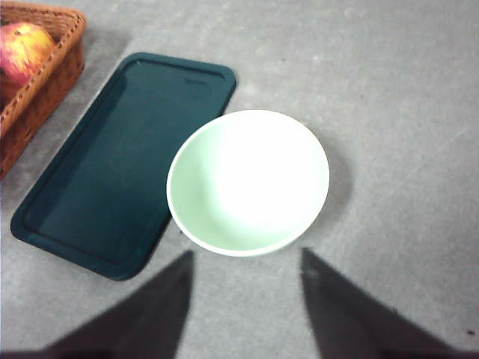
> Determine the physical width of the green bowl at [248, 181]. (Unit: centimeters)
13.5 cm
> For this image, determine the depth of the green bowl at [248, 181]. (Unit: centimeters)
34.4 cm
